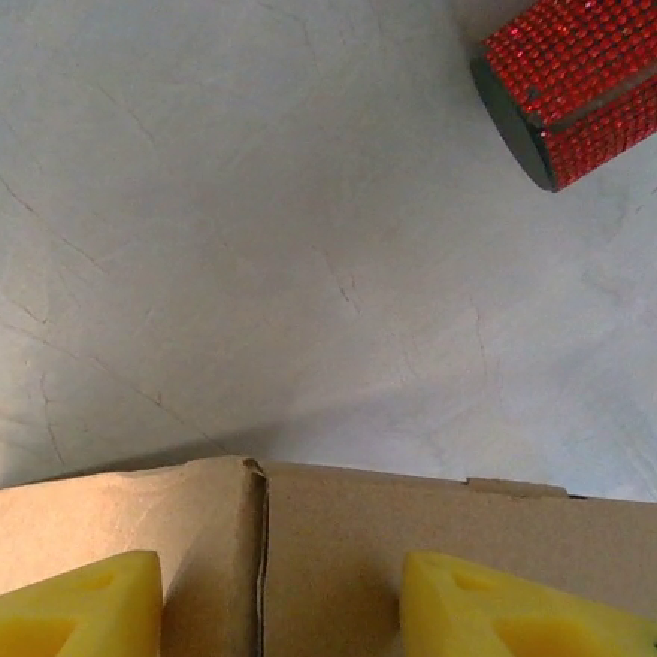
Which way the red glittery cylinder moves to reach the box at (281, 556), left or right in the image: left.
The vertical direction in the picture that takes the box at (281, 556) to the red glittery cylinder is up.
